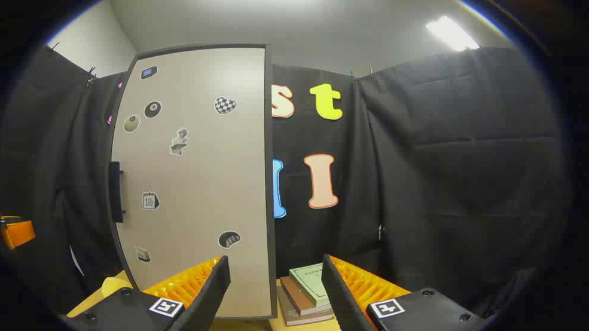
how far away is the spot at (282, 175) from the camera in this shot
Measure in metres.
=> 1.015 m
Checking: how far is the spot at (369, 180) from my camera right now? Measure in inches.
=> 37.2 in
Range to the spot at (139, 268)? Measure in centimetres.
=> 27.9 cm
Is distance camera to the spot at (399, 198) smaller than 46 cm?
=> no
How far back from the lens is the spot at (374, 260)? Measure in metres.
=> 0.846 m
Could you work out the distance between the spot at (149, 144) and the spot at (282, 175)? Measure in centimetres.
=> 74.6 cm
